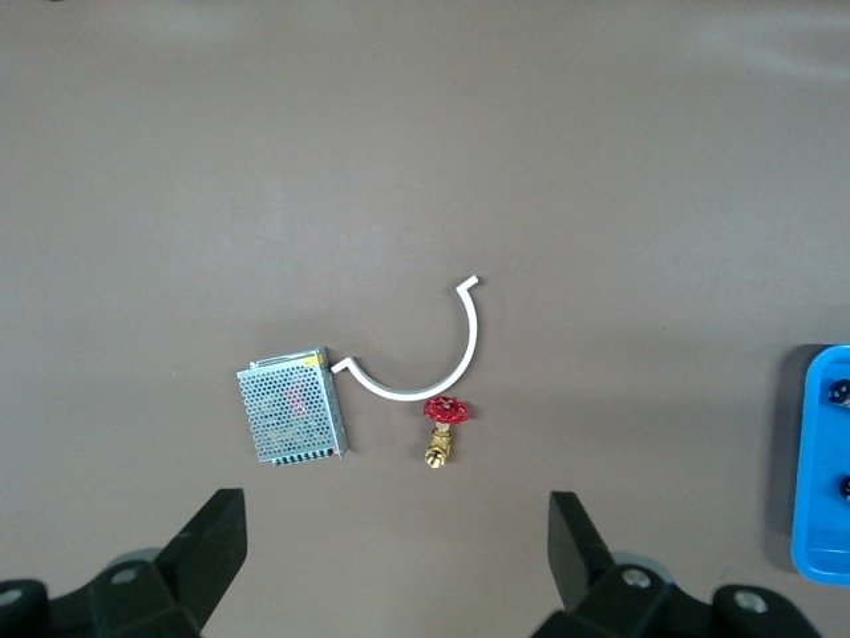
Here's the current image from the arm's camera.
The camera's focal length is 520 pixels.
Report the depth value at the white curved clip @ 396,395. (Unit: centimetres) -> 59.9 cm.
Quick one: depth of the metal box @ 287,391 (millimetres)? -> 591 mm.
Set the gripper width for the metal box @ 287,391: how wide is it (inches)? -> 4.2 in.
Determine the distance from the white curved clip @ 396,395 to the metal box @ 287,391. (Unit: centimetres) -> 12.5 cm.
